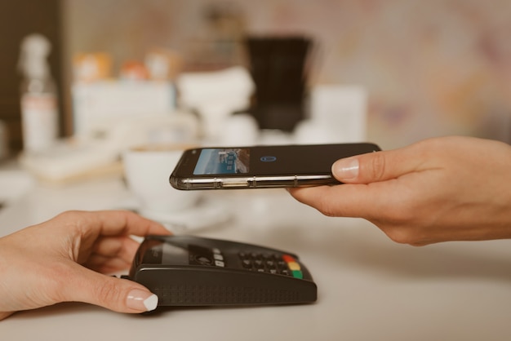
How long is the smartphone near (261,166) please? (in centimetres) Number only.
16.1
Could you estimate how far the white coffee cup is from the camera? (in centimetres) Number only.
75.0
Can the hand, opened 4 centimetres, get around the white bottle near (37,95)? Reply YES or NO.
NO
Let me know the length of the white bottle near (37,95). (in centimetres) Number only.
18.4
